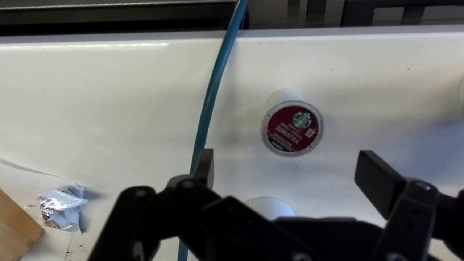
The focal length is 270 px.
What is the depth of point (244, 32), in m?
0.225
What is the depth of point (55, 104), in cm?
25.4
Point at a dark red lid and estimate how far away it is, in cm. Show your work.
Pixel: (292, 129)
Opposite edges: (261, 128), (322, 128)
Span in the image = 322 - 261 = 61 px
Real span ≈ 4.6 cm
Distance = focal length * real span / span in the image = 270 * 4.6 / 61 = 20.4 cm
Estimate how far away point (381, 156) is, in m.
0.260
